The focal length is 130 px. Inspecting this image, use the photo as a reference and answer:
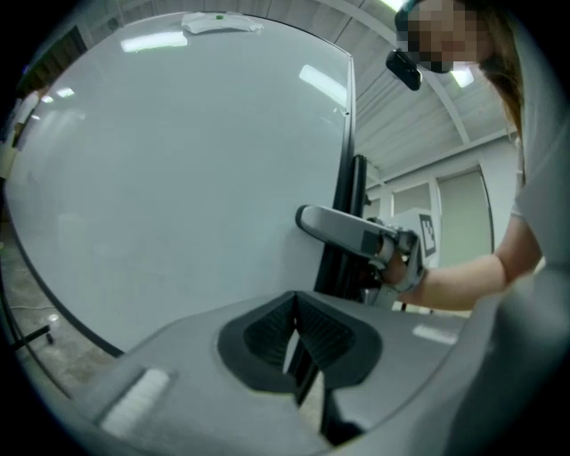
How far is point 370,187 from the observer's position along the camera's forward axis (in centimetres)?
254.2

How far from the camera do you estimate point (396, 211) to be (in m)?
1.970

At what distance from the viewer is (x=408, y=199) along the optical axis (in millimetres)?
1798

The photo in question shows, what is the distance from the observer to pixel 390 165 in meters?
1.912

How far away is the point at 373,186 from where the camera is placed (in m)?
2.500

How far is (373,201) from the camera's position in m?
2.483

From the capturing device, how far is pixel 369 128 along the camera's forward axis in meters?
1.437

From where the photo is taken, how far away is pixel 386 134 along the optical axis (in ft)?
4.578

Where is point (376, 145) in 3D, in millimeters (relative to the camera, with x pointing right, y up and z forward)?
(1337, 1211, 1662)

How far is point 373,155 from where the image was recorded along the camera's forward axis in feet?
6.121
